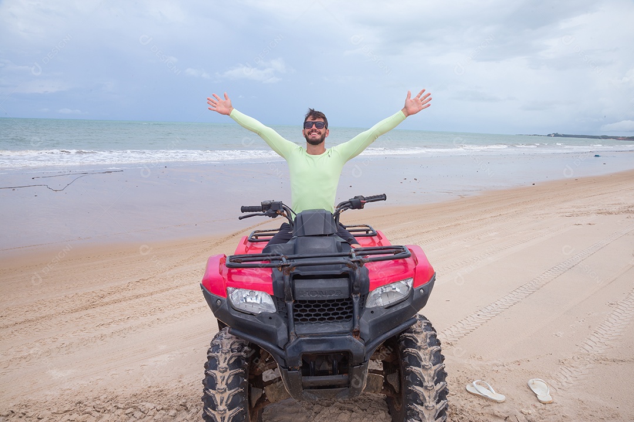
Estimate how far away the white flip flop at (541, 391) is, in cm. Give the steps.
Opposite edges: (533, 378), (550, 403)
Actual span: about 21.4 cm
Apparent span = sqrt((550 - 533)^2 + (403 - 378)^2) = 30 px
Focal length: about 430 px
Distance = focal length * actual span / apparent span = 430 * 21.4 / 30 = 306.7 cm
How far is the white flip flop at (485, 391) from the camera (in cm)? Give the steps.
Opposite edges: (466, 385), (505, 398)
Actual span: about 29.7 cm
Apparent span = sqrt((505 - 466)^2 + (398 - 385)^2) = 41 px
Distance = focal length * actual span / apparent span = 430 * 29.7 / 41 = 311.5 cm
